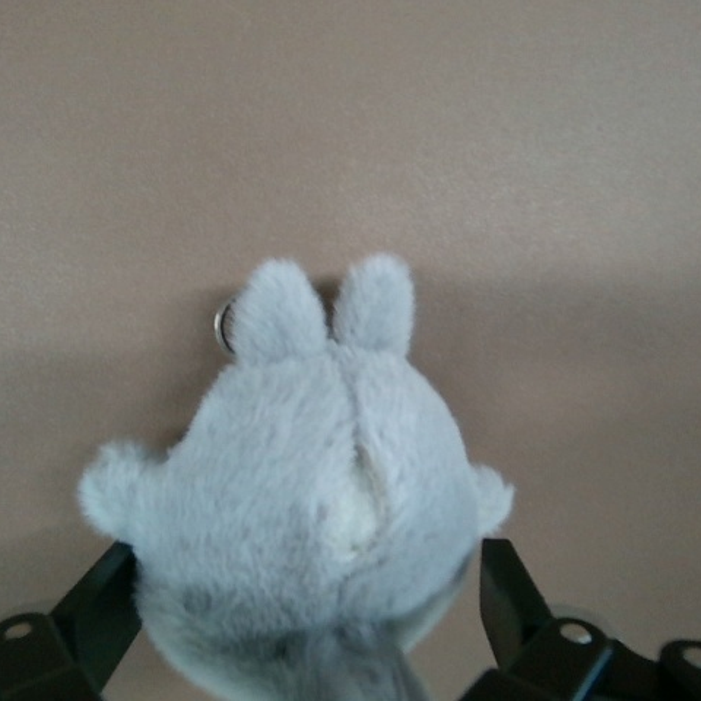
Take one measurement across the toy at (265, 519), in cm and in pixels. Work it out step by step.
Physical span ≈ 8.8 cm
Edge pixels: (136, 582), (458, 427)
Span in the image = √((458 - 136)² + (582 - 427)²) = 357 px
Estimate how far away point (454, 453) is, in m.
0.140
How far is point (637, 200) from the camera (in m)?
0.193
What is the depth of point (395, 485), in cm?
12.7
